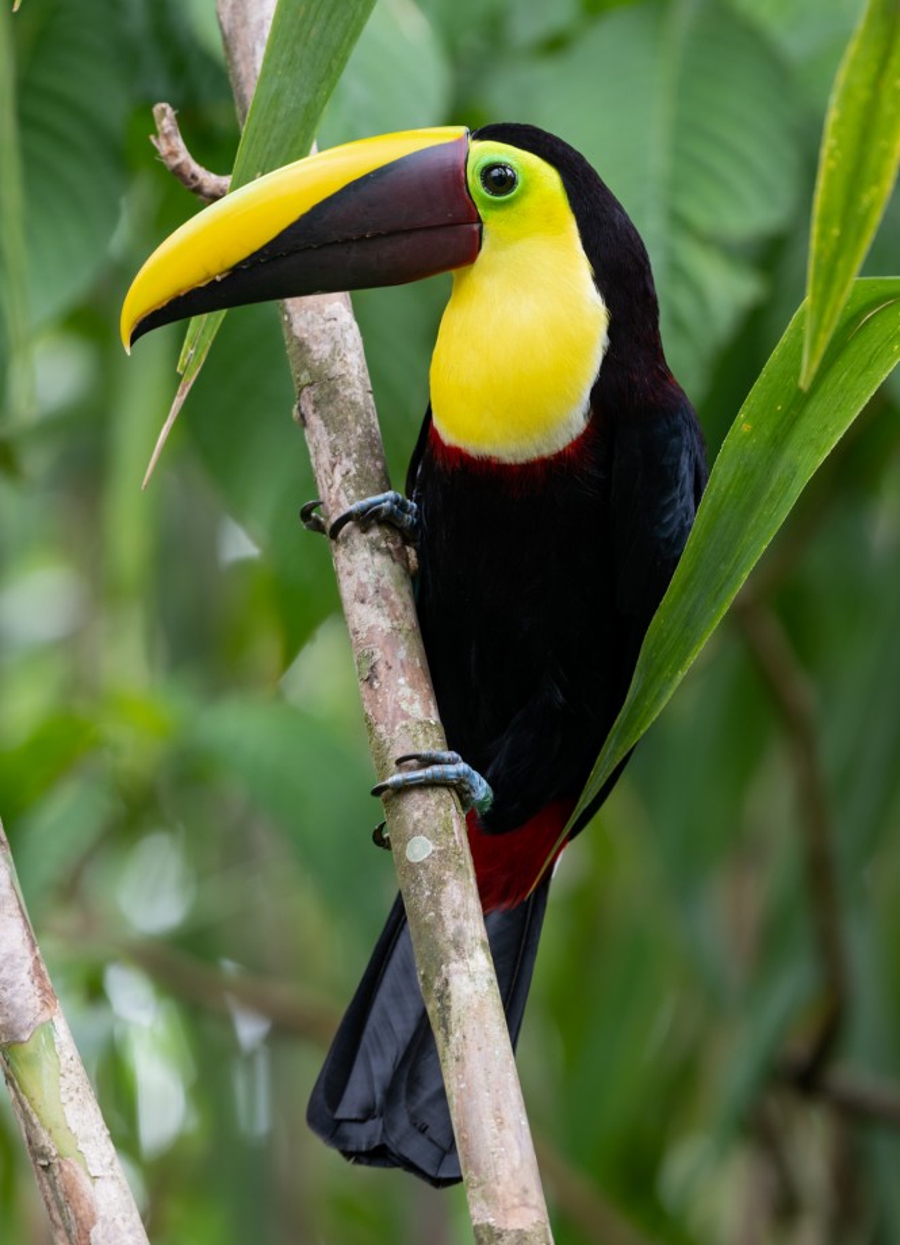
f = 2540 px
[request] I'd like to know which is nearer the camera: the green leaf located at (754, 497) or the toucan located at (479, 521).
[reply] The green leaf.
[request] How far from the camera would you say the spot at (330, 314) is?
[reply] 102.5 cm.
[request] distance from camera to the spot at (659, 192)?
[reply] 115.2 cm.
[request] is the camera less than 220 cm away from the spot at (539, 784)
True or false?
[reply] True.
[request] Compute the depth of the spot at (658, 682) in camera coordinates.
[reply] 86.8 cm.
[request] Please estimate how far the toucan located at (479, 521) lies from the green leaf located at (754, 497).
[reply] 25.6 cm.
